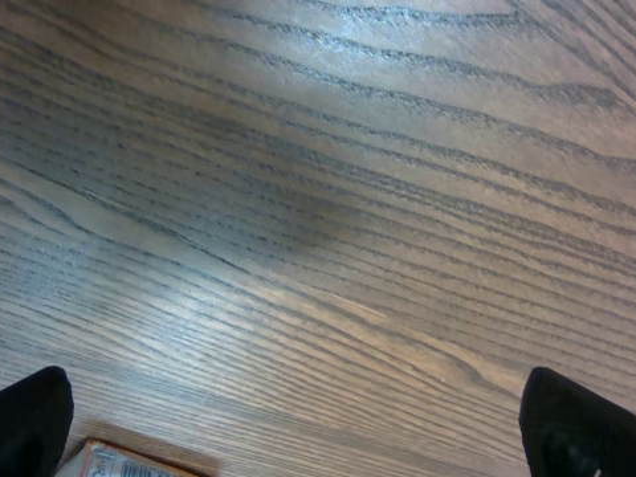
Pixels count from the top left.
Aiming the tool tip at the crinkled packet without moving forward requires 3 in left and 4 in down.
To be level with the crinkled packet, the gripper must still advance 3 in.
